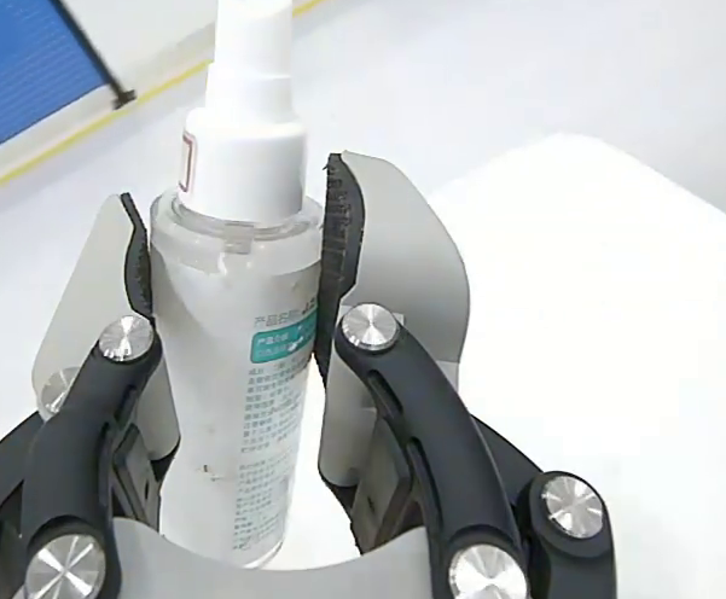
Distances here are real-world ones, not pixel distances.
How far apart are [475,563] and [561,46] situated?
193.4 centimetres

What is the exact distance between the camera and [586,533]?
0.084m

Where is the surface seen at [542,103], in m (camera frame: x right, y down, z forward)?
(0.491, -0.539, 1.610)

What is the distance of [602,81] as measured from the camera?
1578 mm

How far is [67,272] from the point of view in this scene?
6.232 feet

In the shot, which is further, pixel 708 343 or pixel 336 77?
pixel 336 77

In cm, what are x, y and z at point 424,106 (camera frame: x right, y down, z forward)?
(17.5, -59.2, 178.5)

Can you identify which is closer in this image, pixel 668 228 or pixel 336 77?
pixel 668 228

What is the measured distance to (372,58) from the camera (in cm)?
207.8

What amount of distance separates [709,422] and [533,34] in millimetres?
1763

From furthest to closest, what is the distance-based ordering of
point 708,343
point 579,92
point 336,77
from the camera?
point 336,77 > point 579,92 > point 708,343

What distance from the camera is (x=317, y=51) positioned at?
2.282 meters

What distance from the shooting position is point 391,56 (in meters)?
2.039

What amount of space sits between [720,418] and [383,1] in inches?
95.51

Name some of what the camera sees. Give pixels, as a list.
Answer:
- clear spray bottle [232, 315]

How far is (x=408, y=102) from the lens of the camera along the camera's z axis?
183.3 centimetres

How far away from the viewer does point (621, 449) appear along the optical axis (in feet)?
1.201

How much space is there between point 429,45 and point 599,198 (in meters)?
1.730
